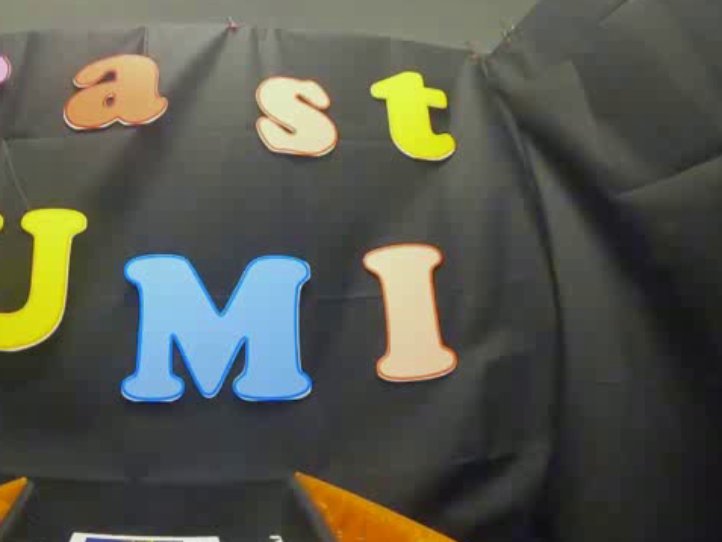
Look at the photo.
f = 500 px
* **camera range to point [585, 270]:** 1.07 m.
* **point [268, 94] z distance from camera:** 1.11 m.
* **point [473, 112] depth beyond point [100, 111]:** 0.31 m.
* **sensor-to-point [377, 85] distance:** 1.22 m.
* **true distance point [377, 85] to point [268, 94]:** 0.29 m.
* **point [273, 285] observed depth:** 0.96 m.
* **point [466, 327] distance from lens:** 1.06 m.
